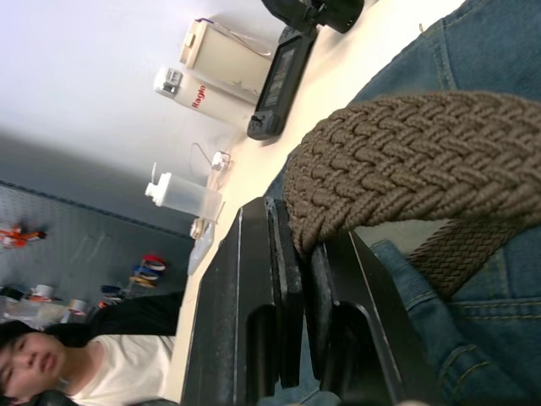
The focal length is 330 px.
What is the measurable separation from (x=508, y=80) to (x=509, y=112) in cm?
15.6

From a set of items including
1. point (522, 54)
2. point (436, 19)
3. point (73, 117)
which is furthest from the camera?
point (73, 117)

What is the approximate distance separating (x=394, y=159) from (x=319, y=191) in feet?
0.05

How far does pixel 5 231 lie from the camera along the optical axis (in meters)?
1.02

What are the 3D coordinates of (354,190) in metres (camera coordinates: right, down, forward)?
(0.016, -0.002, 0.063)

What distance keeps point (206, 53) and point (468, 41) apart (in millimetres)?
485

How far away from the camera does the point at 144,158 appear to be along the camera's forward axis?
2.962 feet

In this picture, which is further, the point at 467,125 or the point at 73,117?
the point at 73,117

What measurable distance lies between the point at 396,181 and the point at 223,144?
2.598ft

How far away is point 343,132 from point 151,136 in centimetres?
84.3

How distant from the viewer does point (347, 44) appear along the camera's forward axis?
1.422 feet

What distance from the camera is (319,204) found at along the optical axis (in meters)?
0.07

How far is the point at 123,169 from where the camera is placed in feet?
3.10

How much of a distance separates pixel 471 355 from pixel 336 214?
0.12m

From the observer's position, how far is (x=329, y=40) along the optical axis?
0.50m

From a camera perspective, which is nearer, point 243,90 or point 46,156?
point 243,90

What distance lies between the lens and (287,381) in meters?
0.07

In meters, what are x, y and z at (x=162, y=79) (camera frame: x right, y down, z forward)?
(-0.214, -0.238, 0.654)

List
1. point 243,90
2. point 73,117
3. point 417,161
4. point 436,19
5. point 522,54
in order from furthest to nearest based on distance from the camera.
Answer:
point 73,117 → point 243,90 → point 436,19 → point 522,54 → point 417,161

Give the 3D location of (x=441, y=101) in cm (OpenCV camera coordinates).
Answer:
(3.4, -2.0, 6.6)

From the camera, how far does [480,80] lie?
200 millimetres

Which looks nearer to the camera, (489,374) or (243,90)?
(489,374)

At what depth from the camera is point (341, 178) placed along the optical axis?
0.215 ft
